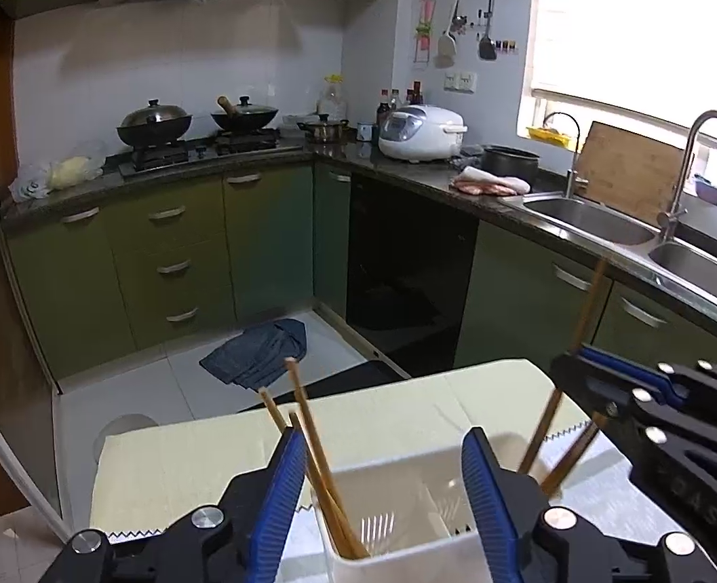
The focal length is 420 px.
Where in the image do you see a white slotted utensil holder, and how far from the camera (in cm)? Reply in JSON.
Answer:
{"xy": [405, 556], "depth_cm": 17.9}

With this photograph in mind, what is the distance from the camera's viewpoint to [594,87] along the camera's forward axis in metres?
1.21

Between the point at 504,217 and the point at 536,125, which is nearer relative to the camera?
the point at 504,217

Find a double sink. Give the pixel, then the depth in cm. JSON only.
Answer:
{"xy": [651, 245], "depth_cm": 90.3}

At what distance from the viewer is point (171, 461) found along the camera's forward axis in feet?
1.32

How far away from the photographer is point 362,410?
0.49 metres

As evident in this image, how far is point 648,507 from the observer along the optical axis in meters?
0.34

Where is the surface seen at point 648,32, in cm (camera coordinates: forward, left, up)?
(95.8, -95.0, 92.6)

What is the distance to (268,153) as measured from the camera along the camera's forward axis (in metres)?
1.61

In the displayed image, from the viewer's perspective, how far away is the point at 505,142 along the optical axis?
5.122 feet

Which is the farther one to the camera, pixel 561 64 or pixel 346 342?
pixel 346 342

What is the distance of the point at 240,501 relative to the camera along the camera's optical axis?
0.08m

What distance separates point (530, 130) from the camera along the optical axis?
1.45 metres

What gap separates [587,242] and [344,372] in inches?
43.98

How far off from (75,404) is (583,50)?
2.40 m

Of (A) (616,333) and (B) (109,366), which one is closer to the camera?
(A) (616,333)

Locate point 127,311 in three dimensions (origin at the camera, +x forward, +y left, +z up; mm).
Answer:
(1498, 928, -60)

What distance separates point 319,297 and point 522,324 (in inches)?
45.25

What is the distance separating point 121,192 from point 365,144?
3.558 feet
